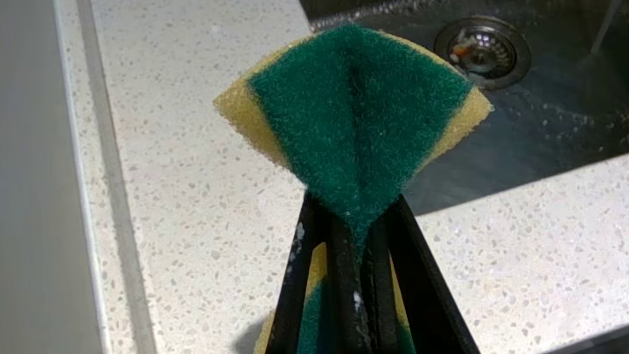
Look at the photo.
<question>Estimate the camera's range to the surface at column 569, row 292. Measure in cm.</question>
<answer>31.9 cm</answer>
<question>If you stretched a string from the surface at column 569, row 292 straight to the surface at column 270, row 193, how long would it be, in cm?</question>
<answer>18.2 cm</answer>
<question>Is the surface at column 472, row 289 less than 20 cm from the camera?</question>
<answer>no</answer>
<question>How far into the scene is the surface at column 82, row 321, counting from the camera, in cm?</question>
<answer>24.7 cm</answer>
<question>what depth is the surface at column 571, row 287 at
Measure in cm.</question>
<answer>32.1 cm</answer>
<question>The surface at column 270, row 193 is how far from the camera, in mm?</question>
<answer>354 mm</answer>
